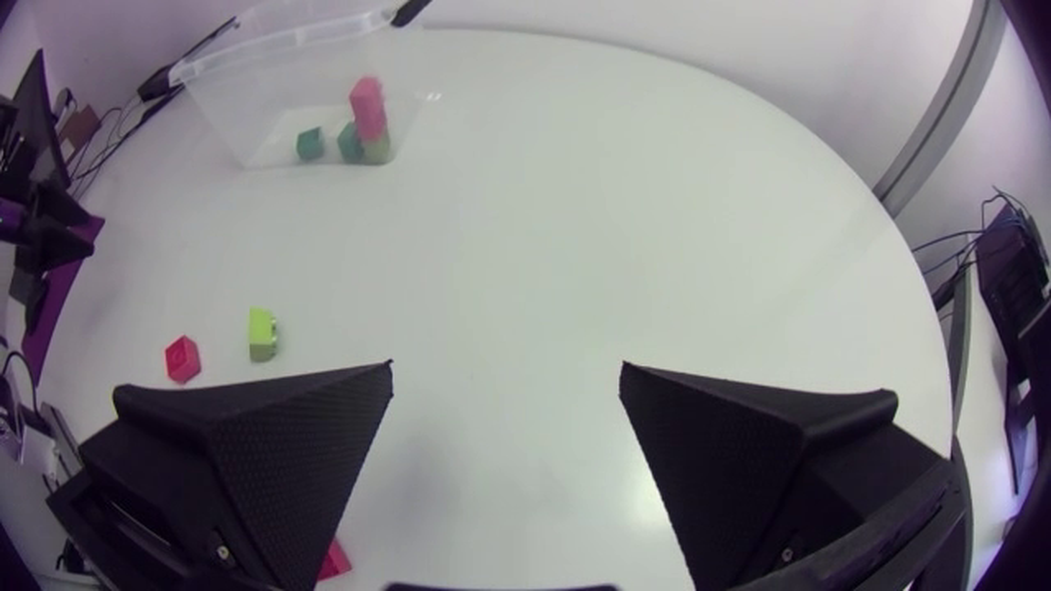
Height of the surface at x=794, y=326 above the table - 0.0 cm
